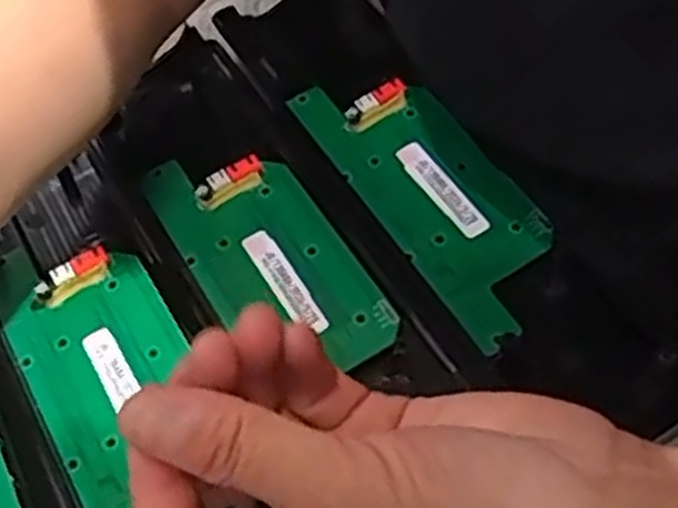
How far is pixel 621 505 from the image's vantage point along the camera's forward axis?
0.627 ft

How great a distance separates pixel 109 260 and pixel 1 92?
0.103 m

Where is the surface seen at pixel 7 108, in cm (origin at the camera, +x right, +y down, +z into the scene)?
(-9.0, -4.0, 23.7)

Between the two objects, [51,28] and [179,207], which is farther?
[179,207]

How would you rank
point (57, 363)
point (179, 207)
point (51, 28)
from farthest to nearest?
point (179, 207) > point (57, 363) > point (51, 28)

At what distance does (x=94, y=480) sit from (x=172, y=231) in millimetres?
99

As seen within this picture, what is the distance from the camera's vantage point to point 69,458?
29.1 centimetres

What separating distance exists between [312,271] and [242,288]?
2.7 cm

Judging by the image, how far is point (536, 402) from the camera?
223 millimetres

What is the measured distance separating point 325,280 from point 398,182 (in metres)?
0.052

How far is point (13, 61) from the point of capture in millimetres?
240

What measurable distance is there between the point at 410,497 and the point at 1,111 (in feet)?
0.483

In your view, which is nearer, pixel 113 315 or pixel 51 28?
pixel 51 28

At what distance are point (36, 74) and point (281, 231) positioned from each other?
116 mm

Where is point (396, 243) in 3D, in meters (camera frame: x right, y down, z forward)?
(0.022, -0.004, 0.330)

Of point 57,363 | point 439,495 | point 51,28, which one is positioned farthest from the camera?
point 57,363

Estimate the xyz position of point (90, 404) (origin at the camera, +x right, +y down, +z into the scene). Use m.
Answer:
(-0.086, 0.052, 0.303)

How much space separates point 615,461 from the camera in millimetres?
203

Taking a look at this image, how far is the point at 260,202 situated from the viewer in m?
0.342

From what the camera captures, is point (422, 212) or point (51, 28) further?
point (422, 212)

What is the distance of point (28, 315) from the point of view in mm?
319

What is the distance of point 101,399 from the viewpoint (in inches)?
11.98

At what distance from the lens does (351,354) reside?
1.005ft
